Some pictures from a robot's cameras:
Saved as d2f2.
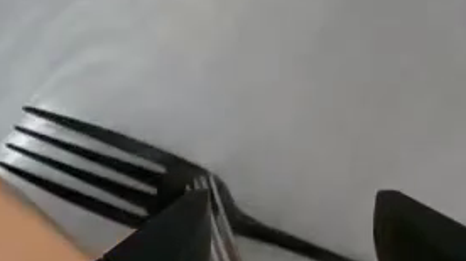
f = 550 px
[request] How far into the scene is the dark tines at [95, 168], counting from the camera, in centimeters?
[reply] ~19.5 centimetres
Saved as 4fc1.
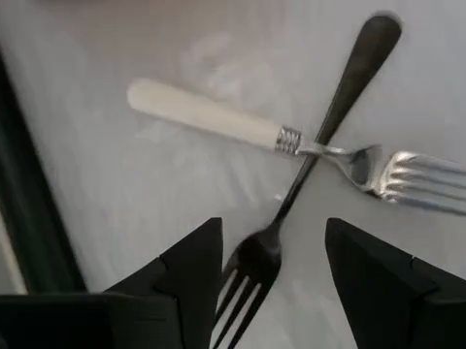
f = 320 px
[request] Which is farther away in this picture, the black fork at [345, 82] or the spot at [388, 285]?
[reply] The black fork at [345, 82]
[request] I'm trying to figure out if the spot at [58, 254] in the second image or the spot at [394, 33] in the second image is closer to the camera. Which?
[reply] The spot at [394, 33] in the second image
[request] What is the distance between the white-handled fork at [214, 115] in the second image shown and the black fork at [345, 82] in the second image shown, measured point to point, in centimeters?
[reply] ~6.2 centimetres
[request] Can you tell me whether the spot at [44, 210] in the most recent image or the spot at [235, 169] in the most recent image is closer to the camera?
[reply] The spot at [235, 169] in the most recent image
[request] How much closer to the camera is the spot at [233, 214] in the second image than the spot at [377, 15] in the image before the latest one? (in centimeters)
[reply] 6.7 centimetres
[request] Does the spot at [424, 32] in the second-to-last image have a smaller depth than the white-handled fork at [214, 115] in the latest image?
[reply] No
